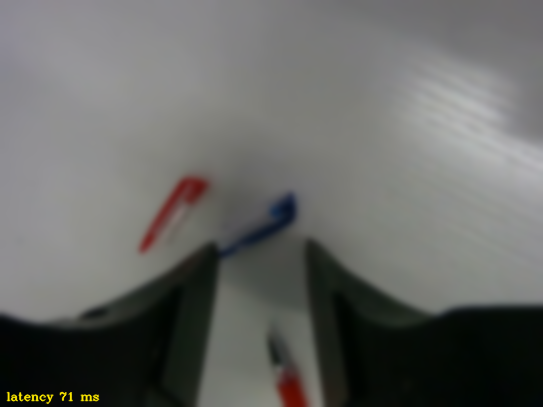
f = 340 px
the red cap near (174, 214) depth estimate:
161 mm
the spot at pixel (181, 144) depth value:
157 mm
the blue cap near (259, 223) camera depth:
153 mm
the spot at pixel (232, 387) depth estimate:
168 mm
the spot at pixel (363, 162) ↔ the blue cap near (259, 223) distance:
53 mm
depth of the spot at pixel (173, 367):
85 mm
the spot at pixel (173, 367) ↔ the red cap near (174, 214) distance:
87 mm
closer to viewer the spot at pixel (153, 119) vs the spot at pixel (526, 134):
the spot at pixel (526, 134)
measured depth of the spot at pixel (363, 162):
140 mm
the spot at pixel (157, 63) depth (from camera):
155 mm
